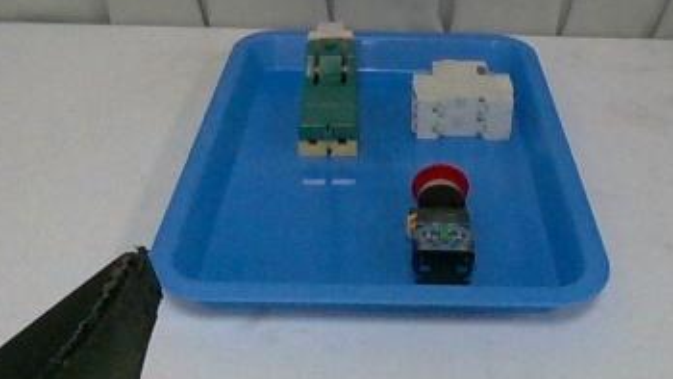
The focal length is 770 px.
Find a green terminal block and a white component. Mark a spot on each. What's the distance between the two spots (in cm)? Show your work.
Green terminal block: at (329, 133), depth ≈ 55.7 cm
White component: at (460, 101), depth ≈ 57.9 cm
Offset in the image plane ≈ 10.0 cm
Depth offset = 57.9 - 55.7 = 2.2 cm
Distance = √(offset in the image plane² + depth offset²) = √(10.0² + 2.2²) = 10.2 cm
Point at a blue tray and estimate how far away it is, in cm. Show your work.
Pixel: (268, 226)
Edge pixels: (183, 167), (575, 174)
Size in pixels = √((575 - 183)² + (174 - 167)²) = 392 px
Actual size ≈ 25.8 cm
Distance = focal length · actual size / size in pixels = 770 · 25.8 / 392 = 50.7 cm
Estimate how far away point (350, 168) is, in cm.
56.0
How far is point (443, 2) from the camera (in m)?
0.74
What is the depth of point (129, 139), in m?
0.59
